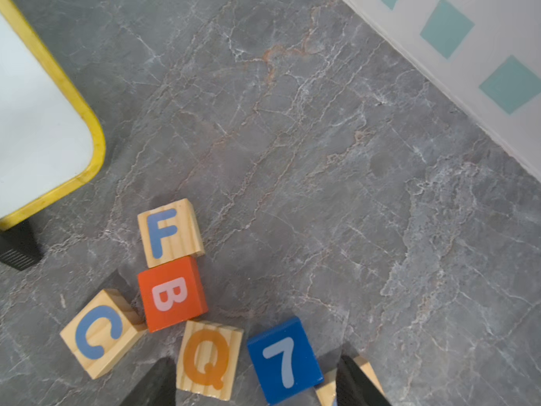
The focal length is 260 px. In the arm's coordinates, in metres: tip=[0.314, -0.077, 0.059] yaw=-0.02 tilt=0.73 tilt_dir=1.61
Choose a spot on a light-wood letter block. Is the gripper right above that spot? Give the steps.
Light-wood letter block: at (208, 354)
Where the gripper would land: (261, 360)
Error right in the picture ≈ -0.026 m
Error up in the picture ≈ 0.001 m
Picture right, in the arm's axes = (cos(yaw), sin(yaw)) = (cos(-0.02), sin(-0.02)) = (1.000, -0.020)
Picture up, in the arm's axes = (-sin(yaw), cos(yaw)) = (0.020, 1.000)
Move = error right · picture right + error up · picture up = -0.026 · (1.000, -0.020) + 0.001 · (0.020, 1.000) = (-0.026, 0.002) m
Target = tip + move = (0.314, -0.077) + (-0.026, 0.002) = (0.288, -0.075) m
Distance to move = √((-0.026)² + 0.002²) = 0.026 m
Lined up (within 0.02 m)? 0.026 ≥ 0.02, so no
